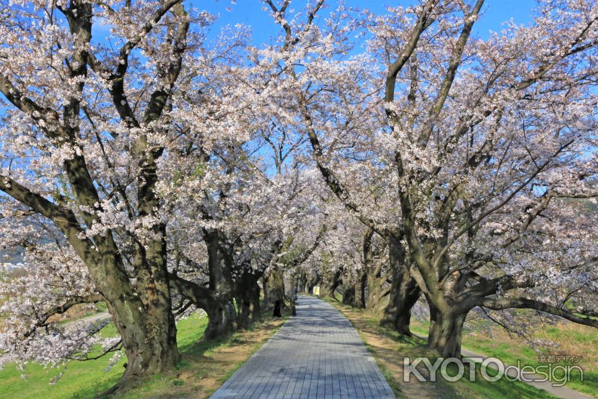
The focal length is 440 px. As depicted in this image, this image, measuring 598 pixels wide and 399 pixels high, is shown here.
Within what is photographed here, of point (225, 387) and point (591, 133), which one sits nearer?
point (225, 387)

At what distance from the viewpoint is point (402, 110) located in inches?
470

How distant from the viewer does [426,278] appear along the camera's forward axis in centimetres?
1154

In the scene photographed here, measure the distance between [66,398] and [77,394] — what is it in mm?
1466

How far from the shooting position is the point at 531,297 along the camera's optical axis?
1329cm

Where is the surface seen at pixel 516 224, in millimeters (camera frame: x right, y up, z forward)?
(5901, -682, 12000)

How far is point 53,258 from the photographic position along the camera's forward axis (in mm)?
11648

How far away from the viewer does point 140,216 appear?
940cm

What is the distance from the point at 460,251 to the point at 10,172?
11.9 meters

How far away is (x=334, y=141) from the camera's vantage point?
13.0 m

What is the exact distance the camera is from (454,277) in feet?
59.4

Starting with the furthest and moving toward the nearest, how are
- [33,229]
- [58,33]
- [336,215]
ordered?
[336,215], [33,229], [58,33]

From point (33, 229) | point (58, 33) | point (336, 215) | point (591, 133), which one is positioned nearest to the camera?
point (58, 33)

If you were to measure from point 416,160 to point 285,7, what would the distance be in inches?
205

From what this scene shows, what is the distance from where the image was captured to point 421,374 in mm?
9844

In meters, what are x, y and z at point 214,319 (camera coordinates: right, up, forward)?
(-2.92, -4.12, 15.24)

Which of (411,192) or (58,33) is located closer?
(58,33)

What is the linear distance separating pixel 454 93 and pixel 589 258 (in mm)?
5886

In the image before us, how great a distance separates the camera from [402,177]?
1047 centimetres

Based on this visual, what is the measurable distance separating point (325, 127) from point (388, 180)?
2466 mm

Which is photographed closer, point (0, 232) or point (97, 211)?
point (97, 211)

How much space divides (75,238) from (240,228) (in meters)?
6.58

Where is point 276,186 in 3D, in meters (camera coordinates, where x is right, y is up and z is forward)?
(-0.73, 0.43, 14.34)
